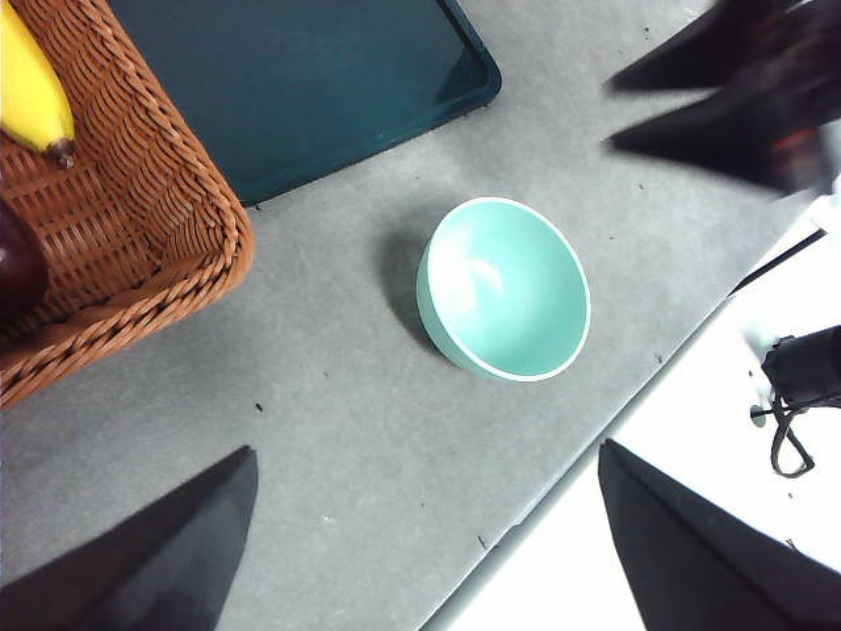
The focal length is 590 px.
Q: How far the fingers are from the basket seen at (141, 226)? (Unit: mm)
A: roughly 263 mm
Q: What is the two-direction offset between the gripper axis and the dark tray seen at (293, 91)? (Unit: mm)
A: 92 mm to the left, then 72 mm up
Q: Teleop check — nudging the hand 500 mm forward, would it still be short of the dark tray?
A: no
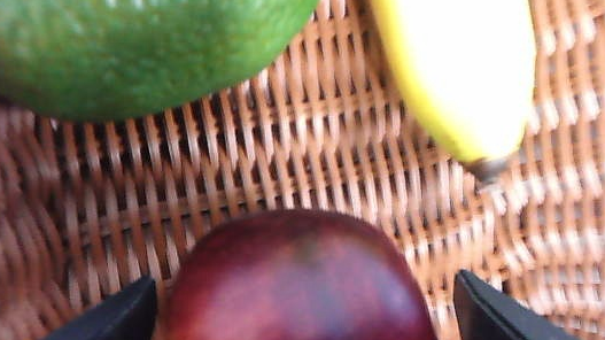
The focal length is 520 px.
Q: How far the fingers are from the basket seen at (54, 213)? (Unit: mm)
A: roughly 70 mm
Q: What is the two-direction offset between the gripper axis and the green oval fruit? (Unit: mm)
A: 38 mm to the left, then 65 mm up
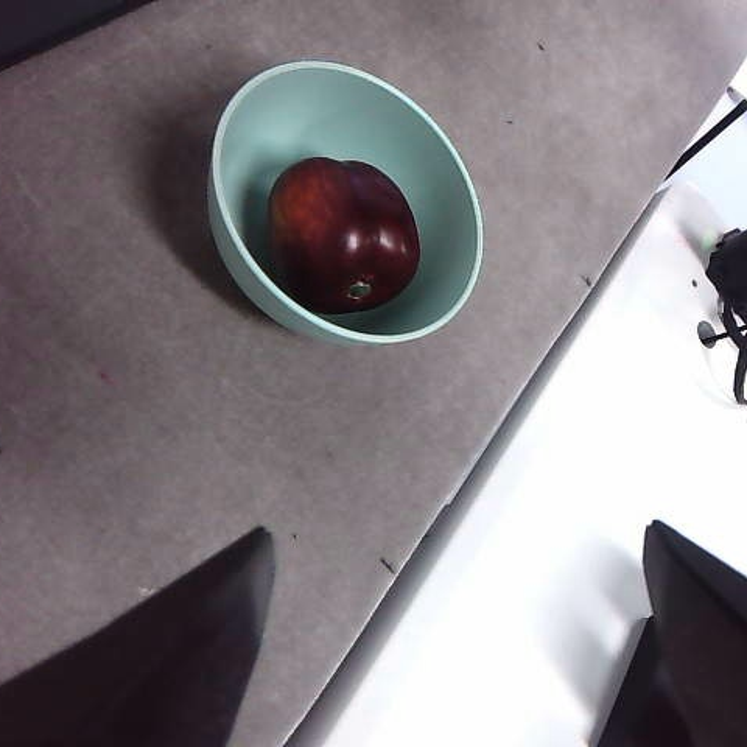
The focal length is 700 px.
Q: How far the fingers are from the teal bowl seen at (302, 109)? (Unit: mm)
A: roughly 242 mm
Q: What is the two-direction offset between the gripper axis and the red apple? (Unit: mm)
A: 47 mm to the left, then 24 mm up
